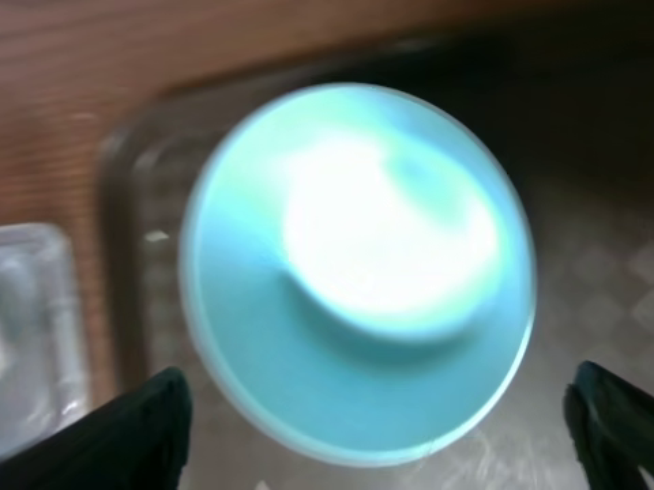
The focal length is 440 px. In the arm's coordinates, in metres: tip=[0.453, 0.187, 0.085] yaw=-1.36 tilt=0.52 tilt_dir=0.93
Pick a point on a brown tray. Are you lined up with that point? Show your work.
Brown tray: pixel (616, 104)
Going straight down, the gripper lands at: (448, 323)
Gap right in the picture ~ 0.057 m
Gap up in the picture ~ 0.081 m
Picture right, in the arm's axes = (cos(yaw), sin(yaw)) = (cos(-1.36), sin(-1.36)) = (0.209, -0.978)
Picture up, in the arm's axes = (-sin(yaw), cos(yaw)) = (0.978, 0.209)
Move = gap right * picture right + gap up * picture up = 0.057 * (0.209, -0.978) + 0.081 * (0.978, 0.209) = (0.091, -0.039) m
New position = tip + move = (0.453, 0.187) + (0.091, -0.039) = (0.544, 0.148) m
Length of the move = sqrt(0.091**2 + (-0.039)**2) = 0.099 m
Lined up (within 0.02 m)? 0.099 >= 0.02, so no
